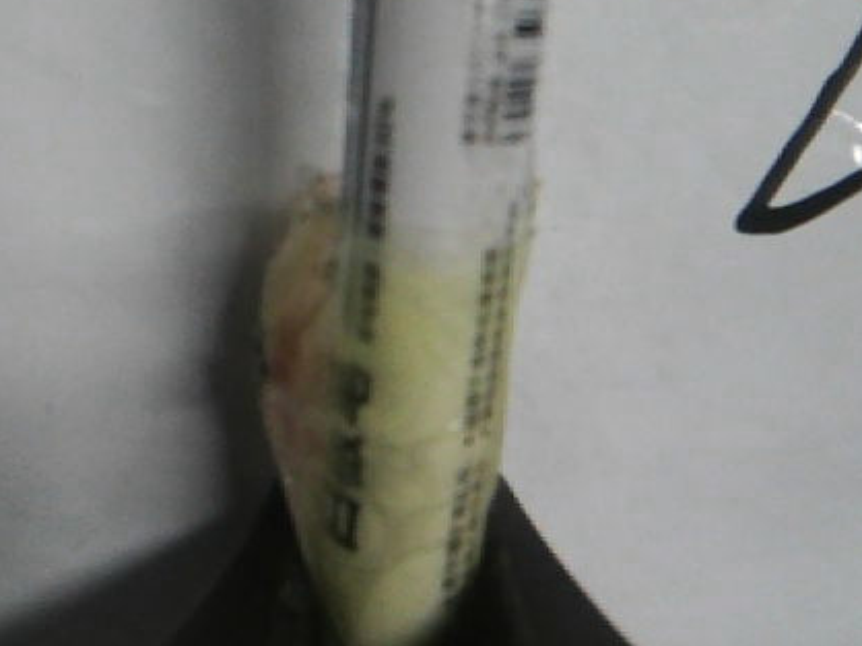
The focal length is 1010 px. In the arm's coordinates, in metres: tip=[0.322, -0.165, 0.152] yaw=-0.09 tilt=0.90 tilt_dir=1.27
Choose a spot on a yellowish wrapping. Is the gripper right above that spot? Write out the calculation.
Yellowish wrapping: pixel (392, 424)
Going straight down, the gripper lands at: (389, 547)
Offset right in the picture ~ -0.010 m
Offset up in the picture ~ 0.002 m
Picture right, in the arm's axes = (cos(yaw), sin(yaw)) = (cos(-0.09), sin(-0.09)) = (0.996, -0.090)
Picture up, in the arm's axes = (-sin(yaw), cos(yaw)) = (0.090, 0.996)
Move = offset right * picture right + offset up * picture up = -0.010 * (0.996, -0.090) + 0.002 * (0.090, 0.996) = (-0.010, 0.003) m
Target = tip + move = (0.322, -0.165) + (-0.010, 0.003) = (0.312, -0.162) m
Length of the move = sqrt((-0.010)**2 + 0.003**2) = 0.010 m
Lined up (within 0.02 m)? 0.010 < 0.02, so yes
